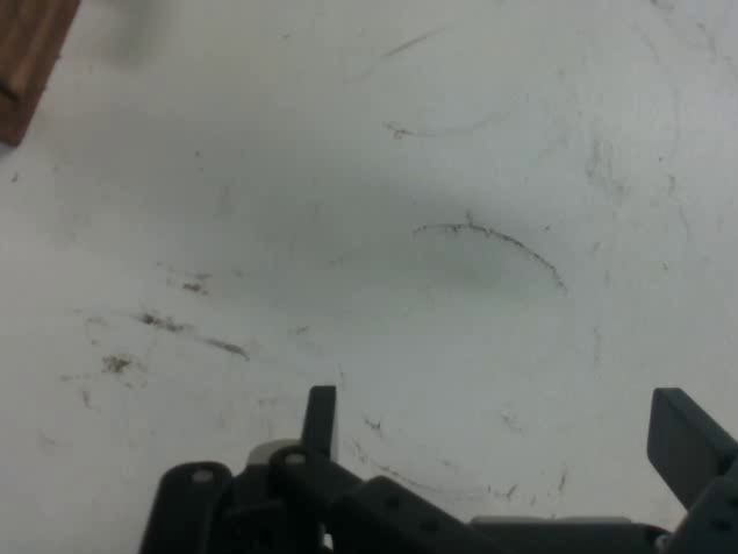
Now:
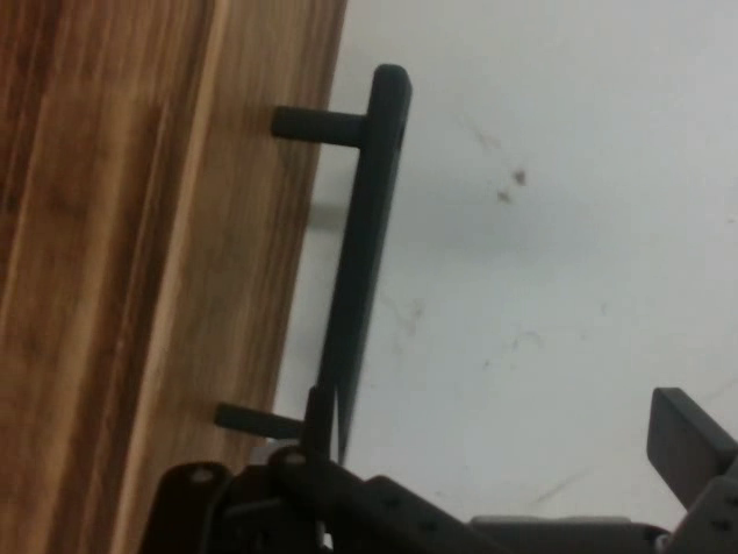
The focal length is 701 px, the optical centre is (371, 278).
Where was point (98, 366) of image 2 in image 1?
out of view
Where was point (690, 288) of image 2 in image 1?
out of view
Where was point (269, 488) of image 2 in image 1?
on the gripper
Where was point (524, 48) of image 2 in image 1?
out of view
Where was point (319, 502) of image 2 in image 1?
on the gripper
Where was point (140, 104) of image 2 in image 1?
out of view
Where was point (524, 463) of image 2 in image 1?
[367, 22]
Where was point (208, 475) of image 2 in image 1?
on the gripper
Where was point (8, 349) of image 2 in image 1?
out of view
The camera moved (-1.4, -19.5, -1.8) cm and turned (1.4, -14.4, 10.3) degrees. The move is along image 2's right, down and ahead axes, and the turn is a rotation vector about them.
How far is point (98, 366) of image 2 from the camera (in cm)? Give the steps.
In image 1: out of view, so can't triangulate
Depth by eye ≈ 23.1 cm
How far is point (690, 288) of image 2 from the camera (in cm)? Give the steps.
In image 1: out of view, so can't triangulate
Depth by eye ≈ 31.5 cm
